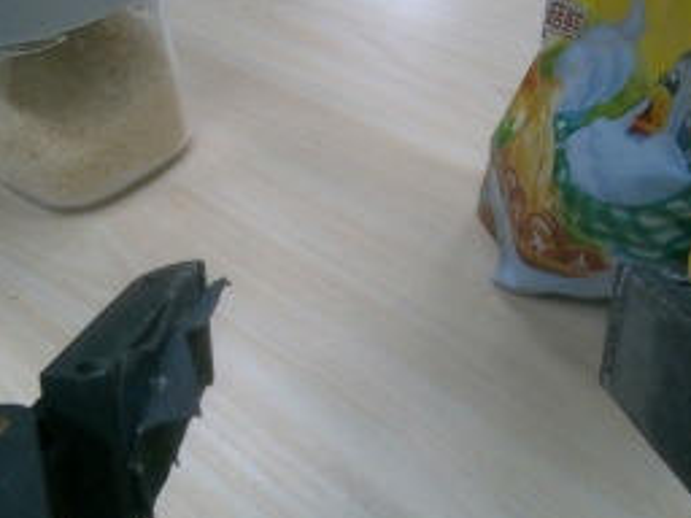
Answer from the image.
what depth is the pouch at
(in meters) Return JSON.
Answer: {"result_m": 0.14}
